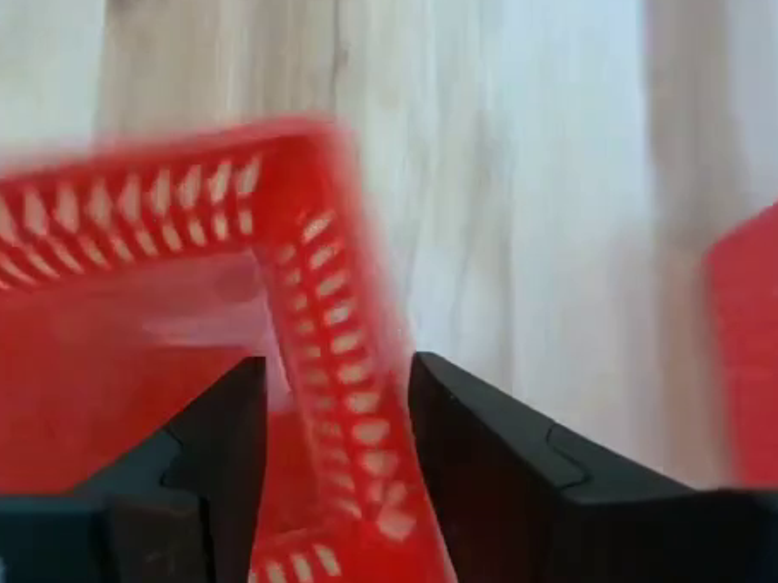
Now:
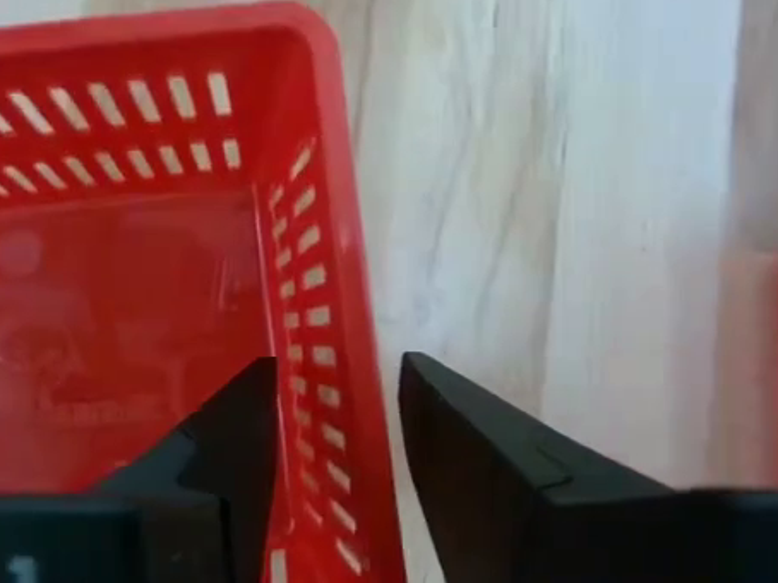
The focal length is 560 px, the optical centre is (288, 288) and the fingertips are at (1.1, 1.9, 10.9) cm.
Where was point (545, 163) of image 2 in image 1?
[494, 194]
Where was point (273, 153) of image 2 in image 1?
[283, 221]
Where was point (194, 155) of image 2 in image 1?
[215, 227]
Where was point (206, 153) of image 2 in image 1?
[225, 225]
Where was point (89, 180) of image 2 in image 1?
[128, 255]
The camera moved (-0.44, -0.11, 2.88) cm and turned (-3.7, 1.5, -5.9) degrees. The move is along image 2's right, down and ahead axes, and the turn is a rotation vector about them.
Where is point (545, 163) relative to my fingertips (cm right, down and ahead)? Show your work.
Same point in image 1: (494, 194)
Lens distortion: small
With the camera's turn undone = (494, 194) rotated by (3.7, -1.5, 5.9) degrees = (490, 179)
Parallax in x = 490 − 545 = -55 px
Pixels from centre = 490 − 288 = 202 px
Depth = (focal length × move right − pixels from centre × move ahead) / parallax = (560 × (-0.44) − 202 × 2.88) / (-55) = (-246.4 − 581.76) / (-55) = -828.16 / (-55) = 15.1 cm
Right of the camera = (x − centre x) × depth / focal length = (545 − 288) × 15.1 / 560 = 6.9 cm
Down from the camera = (y − centre y) × depth / focal length = (163 − 288) × 15.1 / 560 = -3.4 cm
From the fingertips = (right, down, depth) − fingertips = (6.9, -3.4, 15.1) − (1.1, 1.9, 10.9) = (5.8, -5.3, 4.2) cm
Would the fingertips close on that exact spot? no
